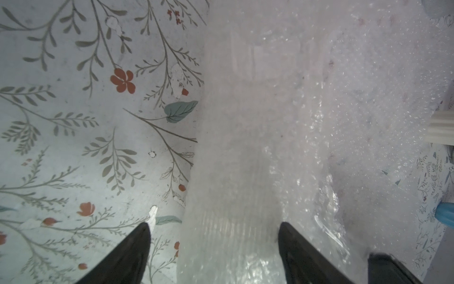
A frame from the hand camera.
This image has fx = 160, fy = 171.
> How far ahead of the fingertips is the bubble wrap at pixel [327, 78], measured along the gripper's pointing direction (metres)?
0.149
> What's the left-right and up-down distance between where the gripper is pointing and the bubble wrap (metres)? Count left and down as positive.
-0.140, -0.064
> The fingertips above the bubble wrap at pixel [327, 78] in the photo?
no
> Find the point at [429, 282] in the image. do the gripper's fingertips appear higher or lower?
higher
